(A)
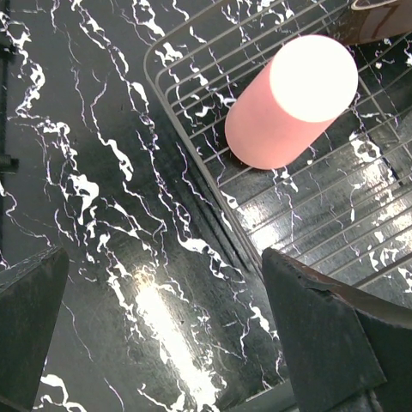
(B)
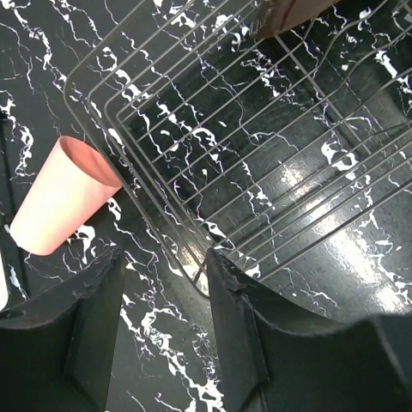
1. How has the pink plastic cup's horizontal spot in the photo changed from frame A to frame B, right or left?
left
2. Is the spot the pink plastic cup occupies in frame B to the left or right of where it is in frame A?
left
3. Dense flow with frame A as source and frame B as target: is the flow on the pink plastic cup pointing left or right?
left
